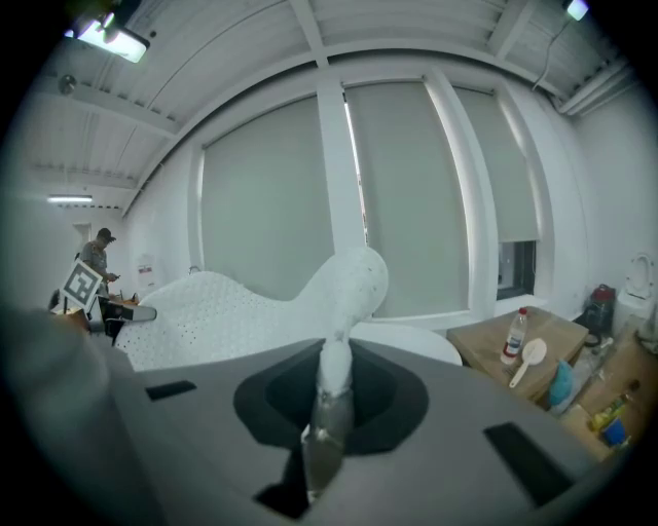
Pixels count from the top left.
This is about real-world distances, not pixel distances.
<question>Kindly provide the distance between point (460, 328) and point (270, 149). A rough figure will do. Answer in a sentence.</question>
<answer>That's roughly 1938 millimetres.</answer>
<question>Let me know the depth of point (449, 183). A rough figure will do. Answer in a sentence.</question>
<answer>It's 944 millimetres away.</answer>
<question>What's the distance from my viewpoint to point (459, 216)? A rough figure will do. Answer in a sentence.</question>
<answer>That's 958 millimetres.</answer>
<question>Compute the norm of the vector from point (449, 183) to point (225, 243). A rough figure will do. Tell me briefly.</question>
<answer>Just about 2069 millimetres.</answer>
